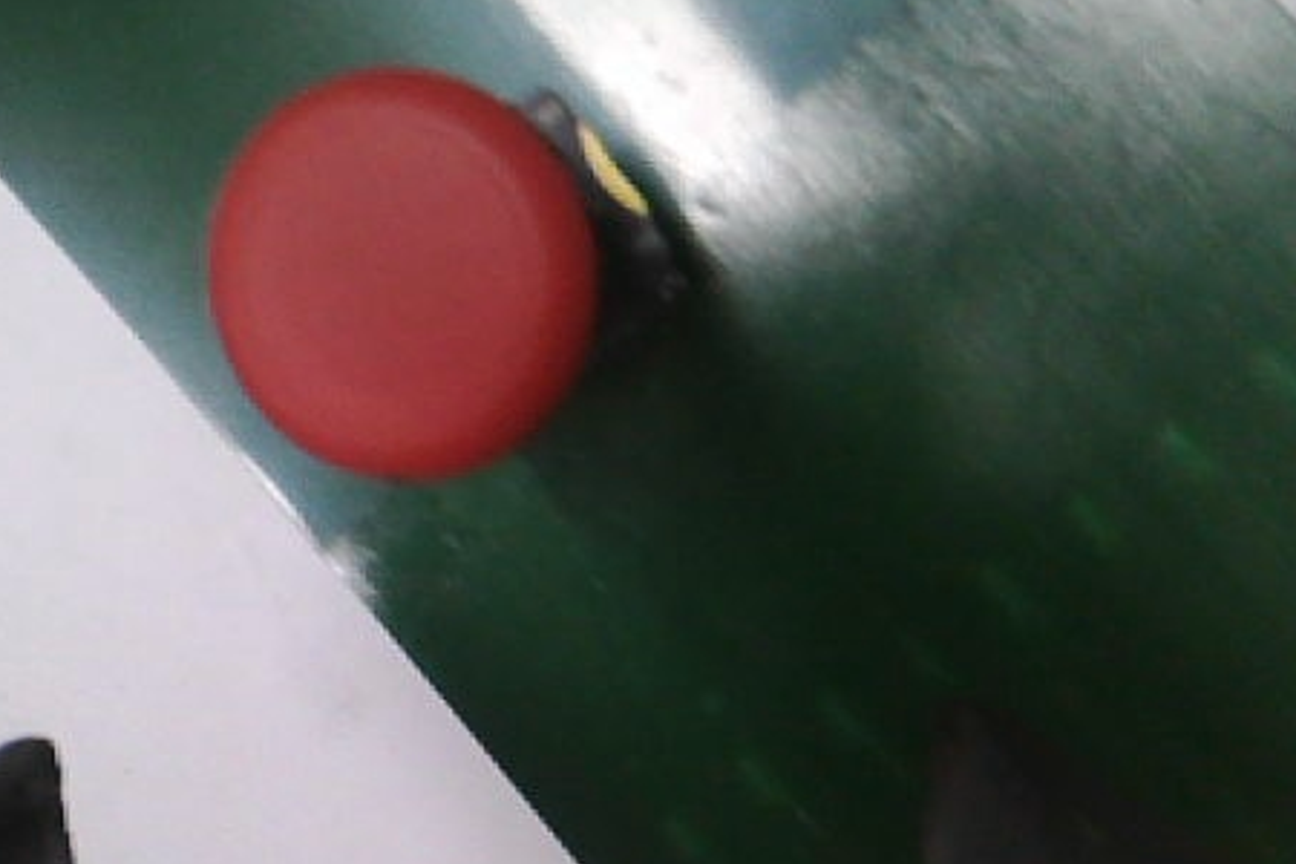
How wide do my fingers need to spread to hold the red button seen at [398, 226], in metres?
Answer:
Approx. 0.035 m.
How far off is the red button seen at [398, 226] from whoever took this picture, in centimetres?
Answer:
Approx. 12.2 cm.
